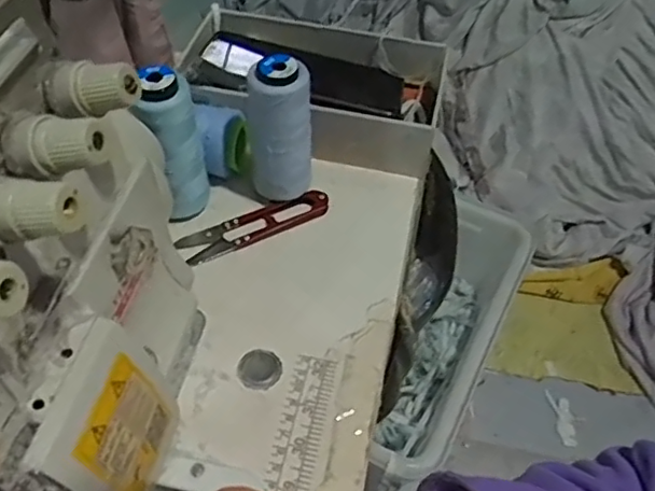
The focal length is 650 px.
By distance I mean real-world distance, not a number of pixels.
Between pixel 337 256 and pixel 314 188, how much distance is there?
0.059 meters

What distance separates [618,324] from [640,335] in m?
0.057

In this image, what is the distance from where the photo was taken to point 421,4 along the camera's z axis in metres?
1.476

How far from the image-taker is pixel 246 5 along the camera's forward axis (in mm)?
1950

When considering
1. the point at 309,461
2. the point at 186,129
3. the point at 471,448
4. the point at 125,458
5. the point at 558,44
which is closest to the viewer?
the point at 125,458

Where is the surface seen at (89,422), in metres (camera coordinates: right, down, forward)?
(-0.100, 0.074, 0.273)

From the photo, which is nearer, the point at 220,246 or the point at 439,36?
the point at 220,246

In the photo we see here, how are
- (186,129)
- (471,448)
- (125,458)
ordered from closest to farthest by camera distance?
(125,458) → (186,129) → (471,448)

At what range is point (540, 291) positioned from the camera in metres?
1.409

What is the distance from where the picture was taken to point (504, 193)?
143.2 centimetres

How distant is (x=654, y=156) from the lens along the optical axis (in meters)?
1.439

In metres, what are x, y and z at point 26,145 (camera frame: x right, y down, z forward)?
(-0.105, -0.035, 0.226)

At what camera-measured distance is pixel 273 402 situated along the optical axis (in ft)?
1.274

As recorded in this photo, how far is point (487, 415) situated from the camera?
1249mm

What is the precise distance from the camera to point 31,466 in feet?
0.814

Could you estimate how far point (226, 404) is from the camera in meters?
0.385

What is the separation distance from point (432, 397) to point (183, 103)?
725 mm

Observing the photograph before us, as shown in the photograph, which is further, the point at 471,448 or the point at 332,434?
the point at 471,448

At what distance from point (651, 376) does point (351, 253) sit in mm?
1076

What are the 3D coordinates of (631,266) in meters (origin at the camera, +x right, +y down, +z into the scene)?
(0.646, 0.045, 1.388)

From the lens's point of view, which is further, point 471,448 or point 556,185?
point 556,185

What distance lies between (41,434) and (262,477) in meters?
0.138

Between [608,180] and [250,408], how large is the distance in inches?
49.32
